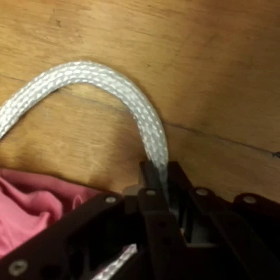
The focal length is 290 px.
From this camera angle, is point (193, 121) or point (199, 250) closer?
point (199, 250)

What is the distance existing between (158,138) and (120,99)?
0.107 ft

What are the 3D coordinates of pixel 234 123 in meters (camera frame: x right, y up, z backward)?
(0.056, 0.010, -0.179)

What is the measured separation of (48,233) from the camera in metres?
0.095

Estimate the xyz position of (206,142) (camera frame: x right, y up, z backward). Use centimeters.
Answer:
(4.1, -0.1, -18.2)

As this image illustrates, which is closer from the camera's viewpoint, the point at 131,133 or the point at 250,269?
the point at 250,269

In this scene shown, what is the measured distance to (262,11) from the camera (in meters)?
0.165

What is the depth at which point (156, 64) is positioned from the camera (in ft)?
0.566

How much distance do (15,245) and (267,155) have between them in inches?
6.45

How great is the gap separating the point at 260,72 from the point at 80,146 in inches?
4.59

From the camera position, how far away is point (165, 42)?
0.170 meters

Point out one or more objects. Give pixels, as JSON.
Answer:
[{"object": "thick white braided rope", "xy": [82, 72]}]

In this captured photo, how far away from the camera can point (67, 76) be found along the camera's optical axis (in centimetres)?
16.8

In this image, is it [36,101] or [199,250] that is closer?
[199,250]

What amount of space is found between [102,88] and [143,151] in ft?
0.157

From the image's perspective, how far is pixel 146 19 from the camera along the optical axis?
0.167 metres

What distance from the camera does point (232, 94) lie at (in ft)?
0.574

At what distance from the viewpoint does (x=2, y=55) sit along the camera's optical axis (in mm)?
174
